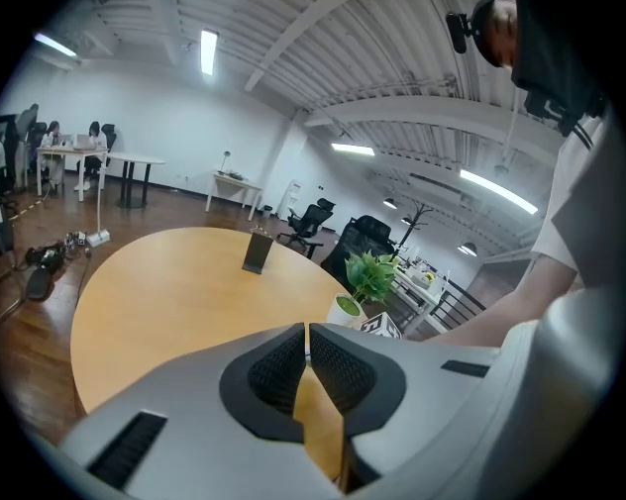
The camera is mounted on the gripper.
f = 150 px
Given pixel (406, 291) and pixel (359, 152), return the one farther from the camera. pixel (359, 152)
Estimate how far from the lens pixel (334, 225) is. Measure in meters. 6.01
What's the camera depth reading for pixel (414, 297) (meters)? 3.17
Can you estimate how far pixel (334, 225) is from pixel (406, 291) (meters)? 3.68
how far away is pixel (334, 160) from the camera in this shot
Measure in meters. 4.49
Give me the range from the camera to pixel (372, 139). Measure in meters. 3.09
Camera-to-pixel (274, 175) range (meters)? 3.53
